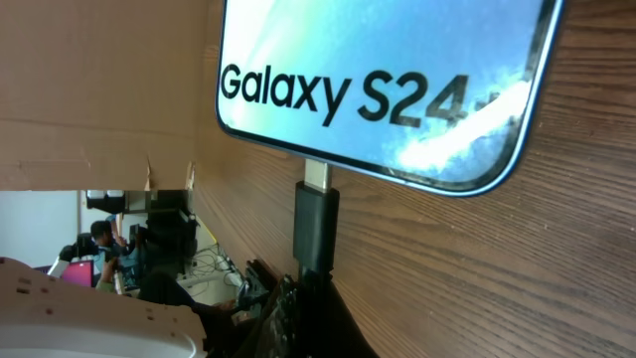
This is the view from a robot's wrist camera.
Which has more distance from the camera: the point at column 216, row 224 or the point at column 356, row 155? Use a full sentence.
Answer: Of the point at column 356, row 155 and the point at column 216, row 224, the camera is farther from the point at column 216, row 224.
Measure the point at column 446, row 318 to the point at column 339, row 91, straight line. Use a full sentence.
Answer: The vector from the point at column 446, row 318 to the point at column 339, row 91 has a length of 27.9 cm.
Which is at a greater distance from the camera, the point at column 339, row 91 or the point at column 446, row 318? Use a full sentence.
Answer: Between the point at column 446, row 318 and the point at column 339, row 91, the one that lies farther from the camera is the point at column 446, row 318.
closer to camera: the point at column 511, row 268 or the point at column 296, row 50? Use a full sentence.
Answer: Between the point at column 511, row 268 and the point at column 296, row 50, the one closer to the camera is the point at column 296, row 50.
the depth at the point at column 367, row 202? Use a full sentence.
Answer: The range from the camera to the point at column 367, row 202 is 35.3 cm.
